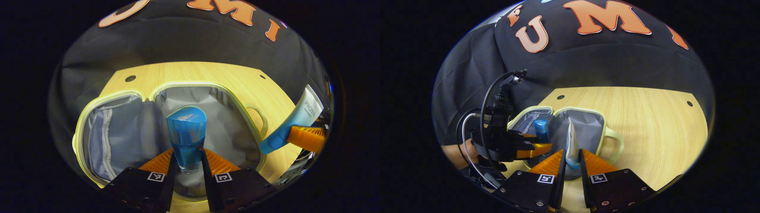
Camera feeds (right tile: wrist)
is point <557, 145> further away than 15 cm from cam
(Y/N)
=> Y.
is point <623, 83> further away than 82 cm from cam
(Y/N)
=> N.
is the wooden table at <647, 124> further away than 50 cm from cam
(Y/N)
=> N.
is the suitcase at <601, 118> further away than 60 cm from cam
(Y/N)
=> N.
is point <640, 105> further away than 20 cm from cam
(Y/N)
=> Y.
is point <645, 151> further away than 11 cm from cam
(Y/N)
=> Y.
